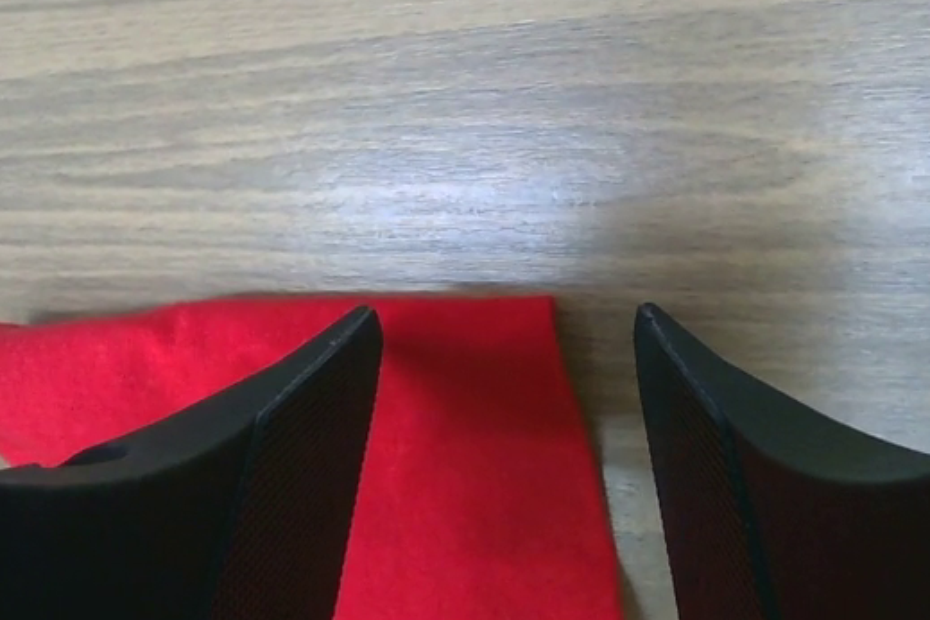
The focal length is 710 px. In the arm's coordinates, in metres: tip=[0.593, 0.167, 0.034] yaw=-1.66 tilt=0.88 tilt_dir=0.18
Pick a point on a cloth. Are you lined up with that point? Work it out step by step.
Cloth: pixel (481, 551)
Where the gripper would land, going straight down: (516, 314)
Offset right in the picture ≈ -0.011 m
Offset up in the picture ≈ -0.058 m
Picture right, in the arm's axes = (cos(yaw), sin(yaw)) = (cos(-1.66), sin(-1.66)) = (-0.089, -0.996)
Picture up, in the arm's axes = (-sin(yaw), cos(yaw)) = (0.996, -0.089)
Move = offset right * picture right + offset up * picture up = -0.011 * (-0.089, -0.996) + (-0.058) * (0.996, -0.089) = (-0.057, 0.016) m
Goal = tip + move = (0.593, 0.167) + (-0.057, 0.016) = (0.536, 0.183) m
Length of the move = sqrt((-0.057)^2 + 0.016^2) = 0.059 m
Lined up (within 0.02 m)? 0.059 >= 0.02, so no
